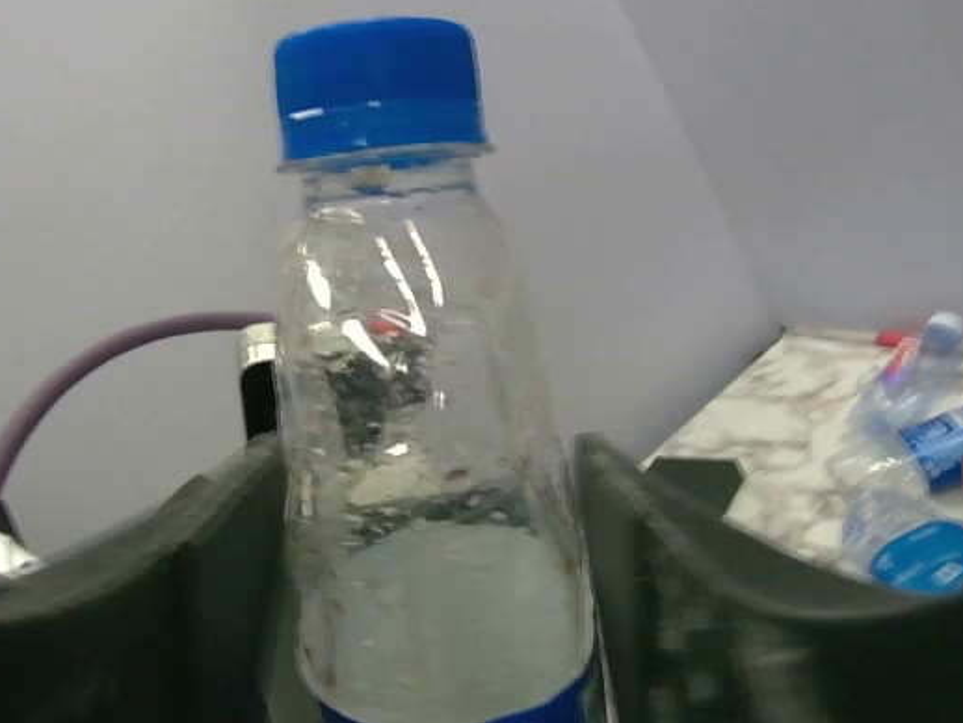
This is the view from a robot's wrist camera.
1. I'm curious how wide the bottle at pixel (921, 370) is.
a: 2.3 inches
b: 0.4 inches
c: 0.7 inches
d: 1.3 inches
a
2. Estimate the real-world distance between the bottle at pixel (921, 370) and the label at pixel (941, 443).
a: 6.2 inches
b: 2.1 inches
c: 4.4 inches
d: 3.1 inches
a
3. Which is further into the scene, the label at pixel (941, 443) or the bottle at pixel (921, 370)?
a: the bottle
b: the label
a
